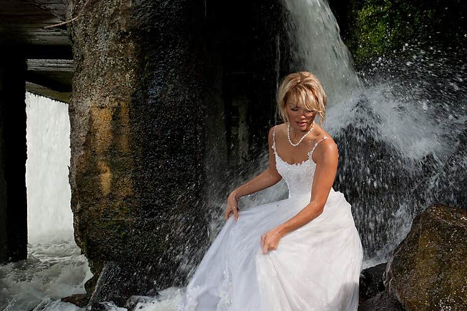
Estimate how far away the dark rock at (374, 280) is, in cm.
518.0
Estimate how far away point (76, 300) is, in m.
7.080
